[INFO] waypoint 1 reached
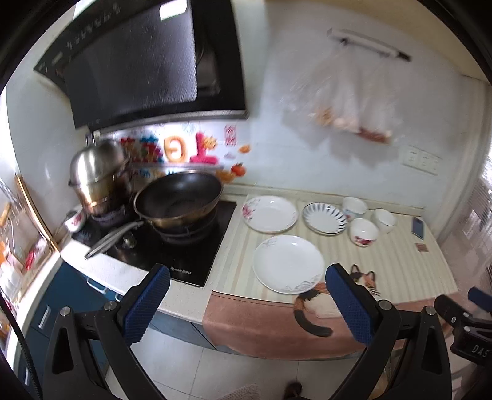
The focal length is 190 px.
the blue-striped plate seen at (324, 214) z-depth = 71.7 centimetres
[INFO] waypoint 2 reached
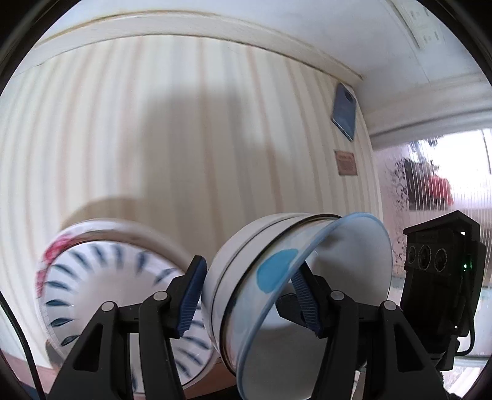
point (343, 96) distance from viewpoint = 34.1 centimetres
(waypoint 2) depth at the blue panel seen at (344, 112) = 33.1 centimetres
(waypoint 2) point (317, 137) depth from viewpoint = 28.4 centimetres
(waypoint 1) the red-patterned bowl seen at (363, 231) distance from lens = 59.8 centimetres
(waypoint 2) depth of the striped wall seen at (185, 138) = 18.7 centimetres
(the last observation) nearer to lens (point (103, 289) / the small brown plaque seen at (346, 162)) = point (103, 289)
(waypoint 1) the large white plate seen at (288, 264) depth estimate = 54.0 centimetres
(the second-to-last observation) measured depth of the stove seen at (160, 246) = 58.1 centimetres
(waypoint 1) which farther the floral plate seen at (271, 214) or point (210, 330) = the floral plate seen at (271, 214)
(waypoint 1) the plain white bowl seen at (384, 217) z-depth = 64.9 centimetres
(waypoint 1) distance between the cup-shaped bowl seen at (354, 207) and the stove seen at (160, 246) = 76.0 centimetres
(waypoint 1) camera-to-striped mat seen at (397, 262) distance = 50.6 centimetres
